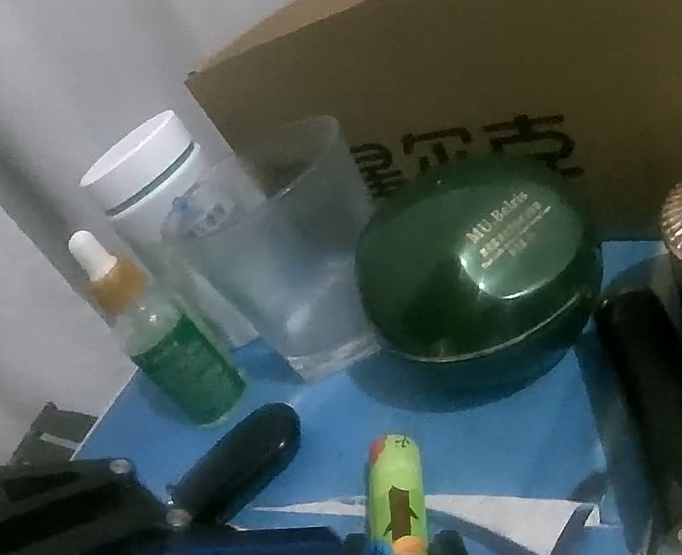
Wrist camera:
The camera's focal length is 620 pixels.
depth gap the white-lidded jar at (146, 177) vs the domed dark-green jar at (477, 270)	0.090 m
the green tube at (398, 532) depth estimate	0.134 m
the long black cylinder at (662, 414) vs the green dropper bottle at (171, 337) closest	The long black cylinder
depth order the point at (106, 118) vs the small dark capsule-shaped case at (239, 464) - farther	The point at (106, 118)
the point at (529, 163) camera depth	0.213 m
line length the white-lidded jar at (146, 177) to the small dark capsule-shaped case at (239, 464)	0.138 m
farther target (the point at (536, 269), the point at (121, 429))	The point at (121, 429)
